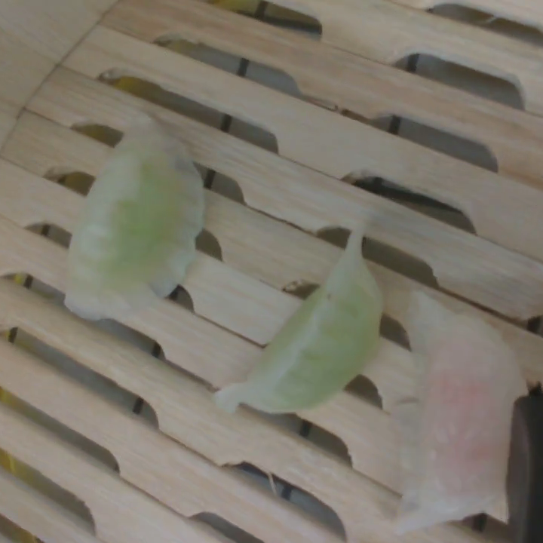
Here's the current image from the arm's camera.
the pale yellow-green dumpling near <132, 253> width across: 2.5 centimeters
